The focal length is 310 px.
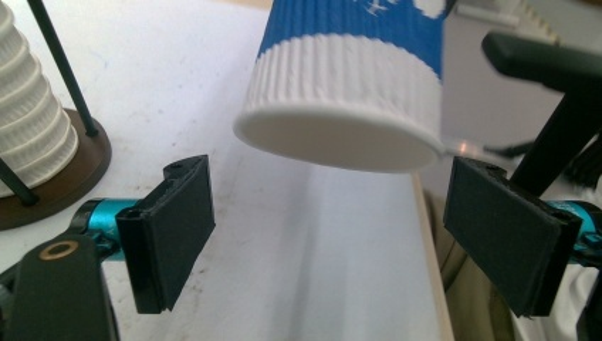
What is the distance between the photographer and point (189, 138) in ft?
0.84

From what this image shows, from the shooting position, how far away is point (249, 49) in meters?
0.37

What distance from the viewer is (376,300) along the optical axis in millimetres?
186

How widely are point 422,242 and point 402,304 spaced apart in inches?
1.99

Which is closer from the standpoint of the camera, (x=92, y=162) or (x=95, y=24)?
(x=92, y=162)

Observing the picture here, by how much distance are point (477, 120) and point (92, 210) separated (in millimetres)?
1600

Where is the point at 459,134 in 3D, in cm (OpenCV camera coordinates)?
(68.2, -14.9, 131.3)

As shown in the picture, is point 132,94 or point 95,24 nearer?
point 132,94

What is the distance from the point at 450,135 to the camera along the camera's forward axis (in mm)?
1295

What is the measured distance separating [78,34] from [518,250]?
43.4 cm

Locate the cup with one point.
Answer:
[348, 78]

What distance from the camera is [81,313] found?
46 mm

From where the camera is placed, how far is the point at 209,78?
31.7 cm

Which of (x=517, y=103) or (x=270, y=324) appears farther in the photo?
(x=517, y=103)

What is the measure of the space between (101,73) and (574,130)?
0.54 meters

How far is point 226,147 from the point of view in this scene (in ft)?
0.84

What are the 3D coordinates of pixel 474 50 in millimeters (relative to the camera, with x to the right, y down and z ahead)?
(1111, -754, 1941)

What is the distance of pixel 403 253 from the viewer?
0.21 metres
